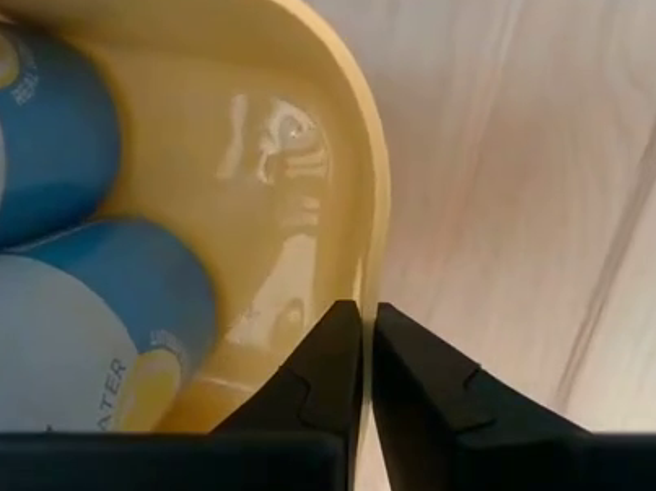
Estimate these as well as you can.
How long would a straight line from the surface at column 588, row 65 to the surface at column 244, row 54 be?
3.9 in or so.
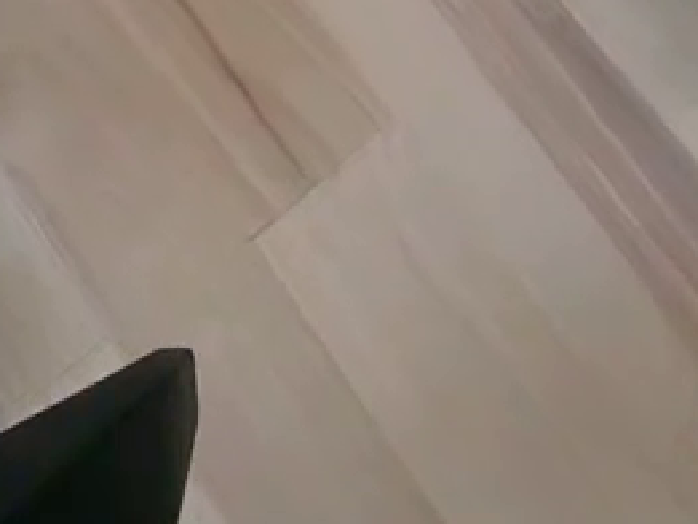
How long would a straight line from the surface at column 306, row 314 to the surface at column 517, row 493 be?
2.5 in or so.
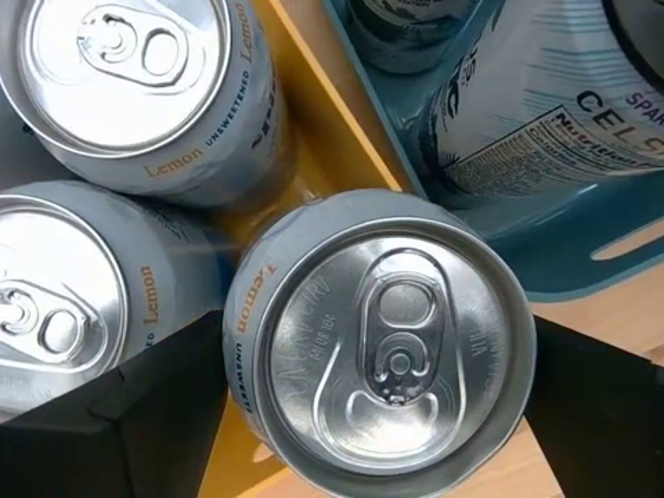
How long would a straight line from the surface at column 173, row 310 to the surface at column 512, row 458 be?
7.8 in or so.
